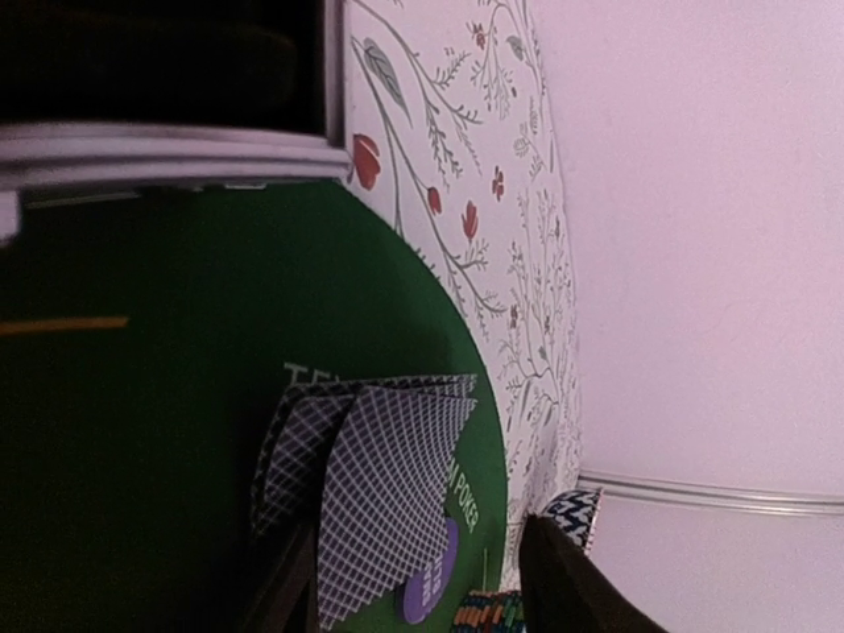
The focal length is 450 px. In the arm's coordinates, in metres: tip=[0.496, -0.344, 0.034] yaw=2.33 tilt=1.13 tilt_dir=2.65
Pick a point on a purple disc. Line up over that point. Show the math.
Purple disc: at (423, 592)
Where the gripper would land: (348, 515)
Error right in the image ≈ 0.045 m
Error up in the image ≈ -0.067 m
Image right, in the arm's axes = (cos(yaw), sin(yaw)) = (cos(2.33), sin(2.33)) = (-0.688, 0.725)
Image up, in the arm's axes = (-sin(yaw), cos(yaw)) = (-0.725, -0.688)
Move = error right · image right + error up · image up = 0.045 · (-0.688, 0.725) + (-0.067) · (-0.725, -0.688) = (0.018, 0.079) m
Target = tip + move = (0.496, -0.344) + (0.018, 0.079) = (0.514, -0.265) m
Distance to move = √(0.018² + 0.079²) = 0.081 m
Lined up before the move (within 0.02 m)? 0.081 ≥ 0.02, so no
